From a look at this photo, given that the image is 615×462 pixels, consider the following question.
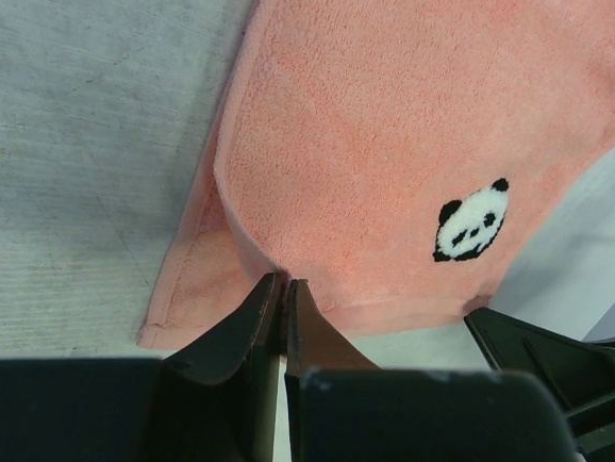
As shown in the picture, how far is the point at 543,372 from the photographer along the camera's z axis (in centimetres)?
27.5

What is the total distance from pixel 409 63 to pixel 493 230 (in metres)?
0.144

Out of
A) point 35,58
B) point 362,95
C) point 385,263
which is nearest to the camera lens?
point 35,58

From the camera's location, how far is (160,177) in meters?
0.143

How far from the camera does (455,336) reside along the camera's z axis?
0.355 meters

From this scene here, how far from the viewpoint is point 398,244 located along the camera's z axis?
228 millimetres

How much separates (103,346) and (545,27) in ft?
0.797

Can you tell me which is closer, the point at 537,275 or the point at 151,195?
the point at 151,195

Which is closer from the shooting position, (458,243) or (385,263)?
(385,263)

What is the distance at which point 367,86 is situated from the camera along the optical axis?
0.538ft

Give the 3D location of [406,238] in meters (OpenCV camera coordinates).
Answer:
(0.054, 0.004, 0.229)

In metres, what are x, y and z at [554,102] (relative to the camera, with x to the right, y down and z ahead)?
(0.134, -0.069, 0.227)

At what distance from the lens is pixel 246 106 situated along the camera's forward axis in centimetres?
14.4

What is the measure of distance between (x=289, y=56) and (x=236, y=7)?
24 mm

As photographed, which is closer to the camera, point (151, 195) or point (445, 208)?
point (151, 195)

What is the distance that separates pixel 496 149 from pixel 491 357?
0.149 metres

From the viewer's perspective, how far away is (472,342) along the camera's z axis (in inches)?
15.03

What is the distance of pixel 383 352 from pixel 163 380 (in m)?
0.288

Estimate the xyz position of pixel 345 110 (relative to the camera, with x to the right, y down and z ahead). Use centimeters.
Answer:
(1.5, -4.7, 16.4)

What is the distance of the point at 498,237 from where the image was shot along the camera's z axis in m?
0.279

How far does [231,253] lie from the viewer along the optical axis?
0.178 meters

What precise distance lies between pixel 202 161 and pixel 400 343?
0.222 m

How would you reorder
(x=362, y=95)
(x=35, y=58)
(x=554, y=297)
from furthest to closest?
(x=554, y=297) > (x=362, y=95) > (x=35, y=58)
